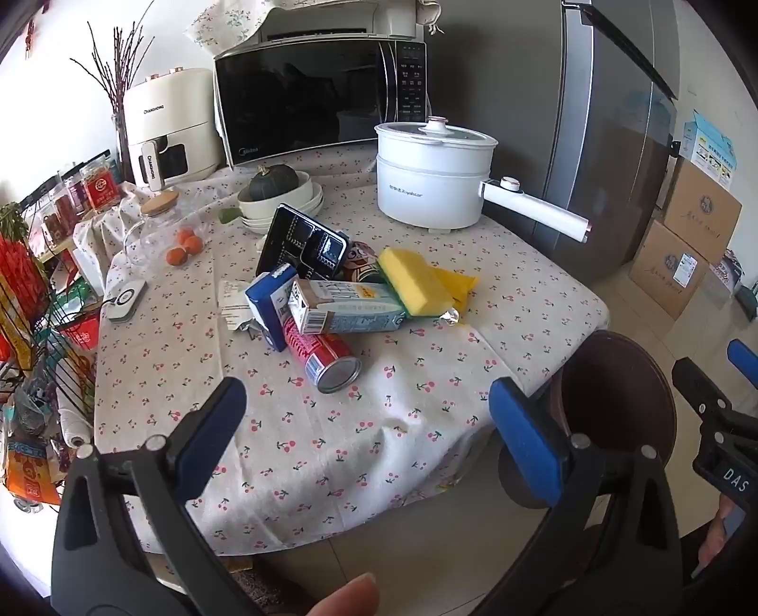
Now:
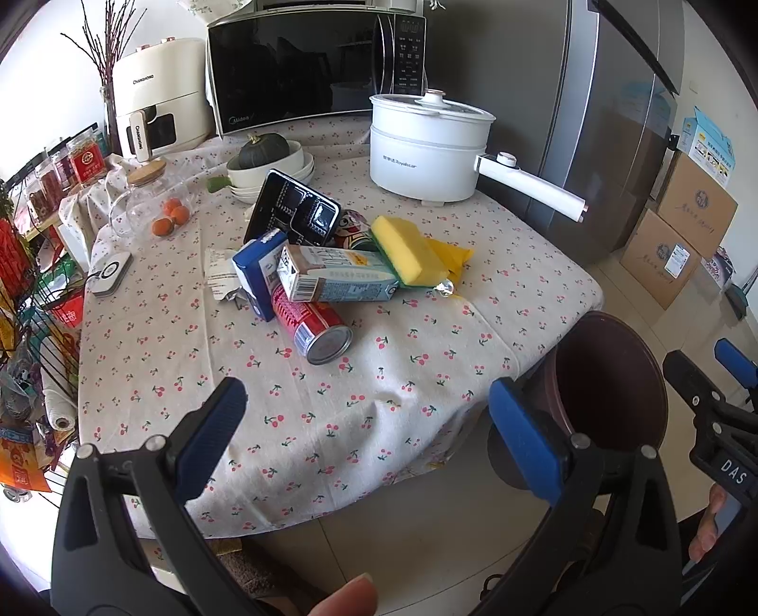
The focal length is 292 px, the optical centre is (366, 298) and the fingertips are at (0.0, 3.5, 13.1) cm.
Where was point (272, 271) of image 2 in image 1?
[283, 304]
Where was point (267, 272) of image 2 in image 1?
[279, 305]
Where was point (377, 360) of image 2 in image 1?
[385, 388]
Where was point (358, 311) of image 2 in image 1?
[367, 341]
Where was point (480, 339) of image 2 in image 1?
[485, 365]
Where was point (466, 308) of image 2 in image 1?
[471, 335]
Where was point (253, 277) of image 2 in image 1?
[265, 310]
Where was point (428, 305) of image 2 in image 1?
[434, 334]
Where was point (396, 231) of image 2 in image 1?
[402, 263]
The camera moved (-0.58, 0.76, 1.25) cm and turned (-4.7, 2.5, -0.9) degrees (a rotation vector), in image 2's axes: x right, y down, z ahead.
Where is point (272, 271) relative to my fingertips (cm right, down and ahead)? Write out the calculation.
Match in image 1: (283, 304)
Lens distortion: small
With the camera's turn undone = (283, 304) rotated by (4.7, -2.5, 0.9) degrees = (269, 279)
Parallax in y = 279 - 271 = 8 px, too small to triangulate
Estimated depth: about 28.1 cm
Right of the camera: about -9.4 cm
Down from the camera: about -2.7 cm
Offset = (right, down, depth) - fingertips = (-9.4, -2.7, 28.1) - (0.0, 3.5, 13.1) = (-9.4, -6.2, 15.0) cm
Between the fingers? no
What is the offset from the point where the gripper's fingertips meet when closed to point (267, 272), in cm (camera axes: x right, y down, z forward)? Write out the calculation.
Match in image 1: (279, 305)
Lens distortion: small
With the camera's turn undone = (279, 305) rotated by (4.7, -2.5, 0.9) degrees = (265, 279)
Parallax in y = 279 - 272 = 7 px, too small to triangulate
Estimated depth: about 27.7 cm
Right of the camera: about -9.8 cm
Down from the camera: about -2.6 cm
Offset = (right, down, depth) - fingertips = (-9.8, -2.6, 27.7) - (0.0, 3.5, 13.1) = (-9.8, -6.1, 14.6) cm
Between the fingers? no
